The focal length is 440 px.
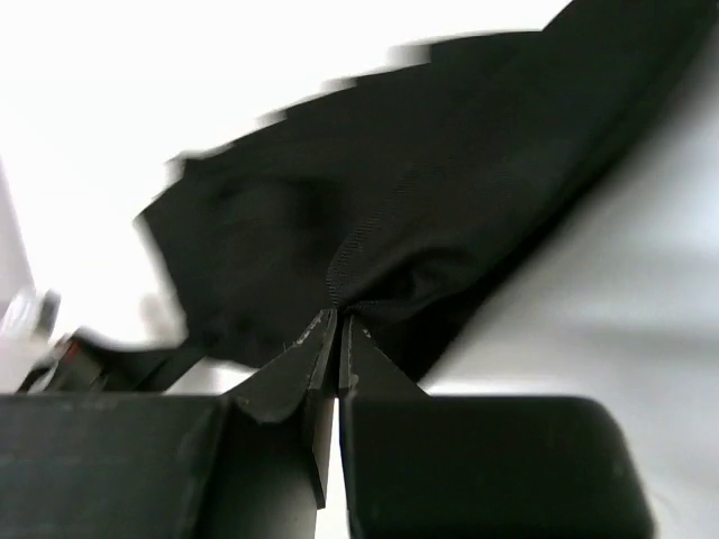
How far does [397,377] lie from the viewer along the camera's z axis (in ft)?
0.294

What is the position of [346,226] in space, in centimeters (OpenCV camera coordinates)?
(-1.0, -3.6, 32.1)

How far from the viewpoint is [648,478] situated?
0.811 feet

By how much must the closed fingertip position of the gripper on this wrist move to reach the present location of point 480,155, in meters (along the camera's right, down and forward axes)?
(0.061, -0.072, 0.051)

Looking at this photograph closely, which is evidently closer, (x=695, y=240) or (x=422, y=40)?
(x=695, y=240)

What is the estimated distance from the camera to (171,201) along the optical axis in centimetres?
43.3

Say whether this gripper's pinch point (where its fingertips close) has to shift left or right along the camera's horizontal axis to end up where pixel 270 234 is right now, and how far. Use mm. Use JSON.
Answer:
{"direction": "left", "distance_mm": 67}

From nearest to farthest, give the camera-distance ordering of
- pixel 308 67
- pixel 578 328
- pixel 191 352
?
pixel 578 328 < pixel 308 67 < pixel 191 352

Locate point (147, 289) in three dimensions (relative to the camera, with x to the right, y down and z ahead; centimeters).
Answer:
(-25.3, 1.5, 52.2)

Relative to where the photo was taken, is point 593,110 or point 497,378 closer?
point 593,110

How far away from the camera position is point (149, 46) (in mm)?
440

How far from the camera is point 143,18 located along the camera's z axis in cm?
43.9

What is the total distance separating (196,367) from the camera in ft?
1.591

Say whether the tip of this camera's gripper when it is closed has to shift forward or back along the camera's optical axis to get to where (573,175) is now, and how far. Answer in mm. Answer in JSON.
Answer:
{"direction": "forward", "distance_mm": 52}

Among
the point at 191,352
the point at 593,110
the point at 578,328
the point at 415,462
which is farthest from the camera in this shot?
the point at 191,352

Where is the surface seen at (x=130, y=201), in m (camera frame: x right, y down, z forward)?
(-0.265, -0.087, 0.506)

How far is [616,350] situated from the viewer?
0.797ft

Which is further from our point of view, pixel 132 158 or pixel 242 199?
pixel 132 158

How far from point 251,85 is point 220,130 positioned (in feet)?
0.177

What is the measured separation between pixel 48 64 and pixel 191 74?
12.27 inches

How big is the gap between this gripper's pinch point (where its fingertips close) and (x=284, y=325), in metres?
0.231

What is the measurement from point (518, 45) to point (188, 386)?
0.450m

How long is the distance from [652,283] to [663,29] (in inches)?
4.66

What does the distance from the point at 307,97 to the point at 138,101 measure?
0.792 feet

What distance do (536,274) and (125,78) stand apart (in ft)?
1.546

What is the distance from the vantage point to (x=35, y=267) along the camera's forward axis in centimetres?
71.1

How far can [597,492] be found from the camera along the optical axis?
30 millimetres
